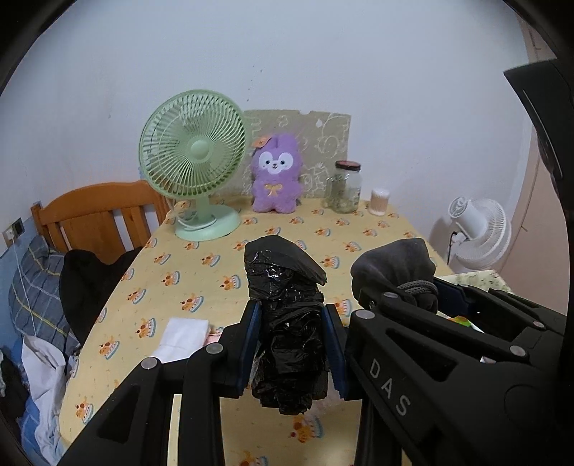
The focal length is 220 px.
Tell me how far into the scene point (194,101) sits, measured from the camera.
29.0 cm
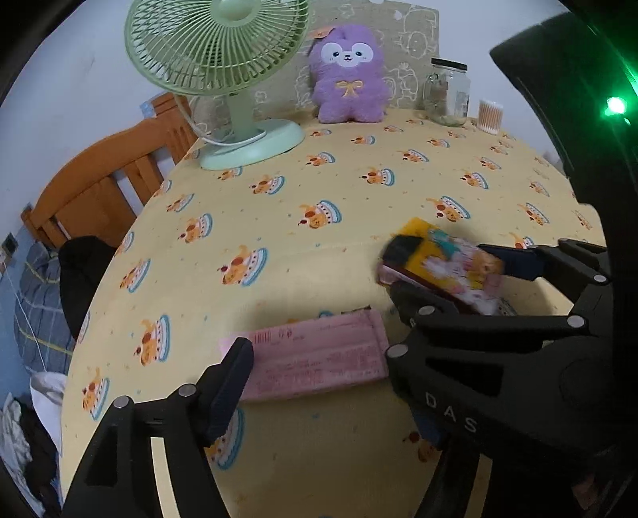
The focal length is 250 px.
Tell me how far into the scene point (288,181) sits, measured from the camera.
24.3 cm
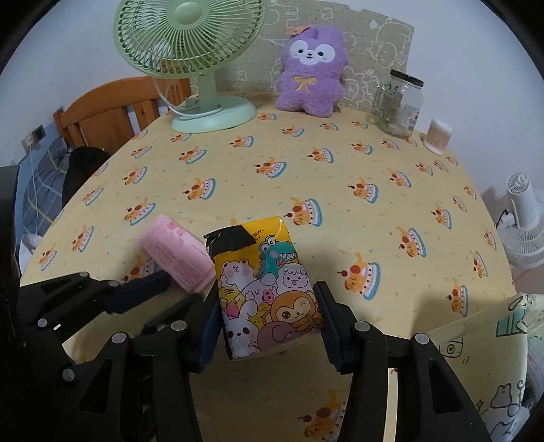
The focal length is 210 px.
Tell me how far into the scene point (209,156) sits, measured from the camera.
26.4 cm
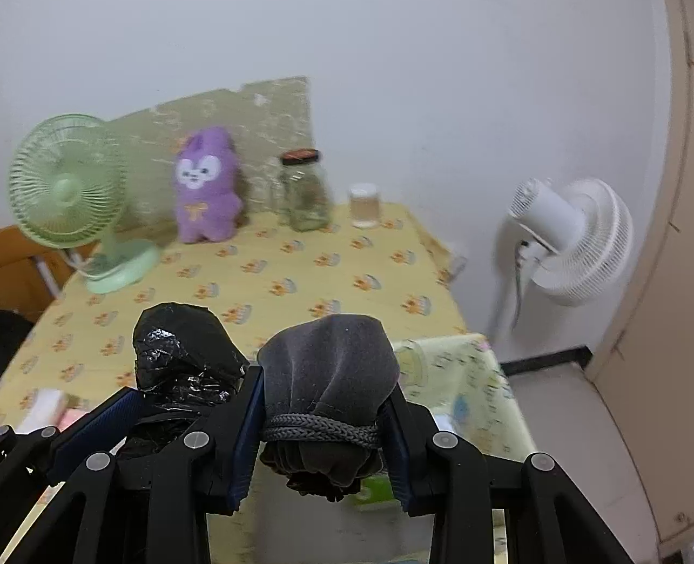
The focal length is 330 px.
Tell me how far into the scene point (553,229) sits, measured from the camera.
55.2 cm
